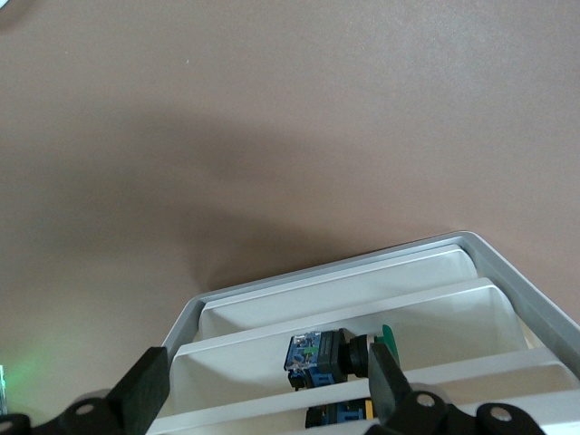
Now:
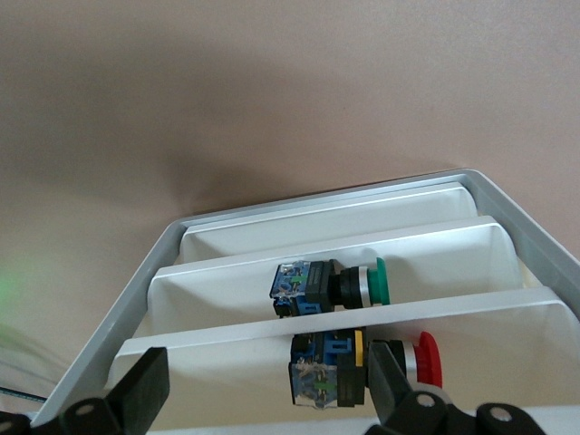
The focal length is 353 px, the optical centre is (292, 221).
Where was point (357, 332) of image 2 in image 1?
[367, 402]
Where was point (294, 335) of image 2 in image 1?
[309, 408]
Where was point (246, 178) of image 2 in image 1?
[259, 254]
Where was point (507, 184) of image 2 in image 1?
[505, 243]
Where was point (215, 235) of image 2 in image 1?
[232, 309]
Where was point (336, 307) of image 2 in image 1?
[349, 376]
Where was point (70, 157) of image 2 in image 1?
[100, 244]
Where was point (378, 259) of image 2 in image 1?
[384, 326]
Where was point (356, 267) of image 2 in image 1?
[364, 335]
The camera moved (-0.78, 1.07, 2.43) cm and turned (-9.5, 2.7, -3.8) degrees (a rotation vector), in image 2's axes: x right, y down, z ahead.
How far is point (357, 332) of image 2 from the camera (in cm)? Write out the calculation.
Same point in image 1: (367, 402)
Lens distortion: small
Without the rotation = (367, 402) rotated by (9.5, -2.7, 3.8) degrees = (336, 336)
Disparity in x = 336 − 357 = -21 px
Pixels from centre = 336 − 292 = 44 px
Depth = (focal length × move right − pixels from centre × move ahead) / disparity = (353 × (-0.78) − 44 × 2.43) / (-21) = (-275.34 − 106.92) / (-21) = -382.26 / (-21) = 18.2 cm
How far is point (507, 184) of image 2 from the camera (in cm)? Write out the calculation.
Same point in image 1: (505, 243)
Lens distortion: small
Without the rotation = (505, 243) rotated by (9.5, -2.7, 3.8) degrees = (483, 198)
Disparity in x = 483 − 507 = -24 px
Pixels from centre = 483 − 292 = 191 px
Depth = (focal length × move right − pixels from centre × move ahead) / disparity = (353 × (-0.78) − 191 × 2.43) / (-24) = (-275.34 − 464.13) / (-24) = -739.47 / (-24) = 30.8 cm
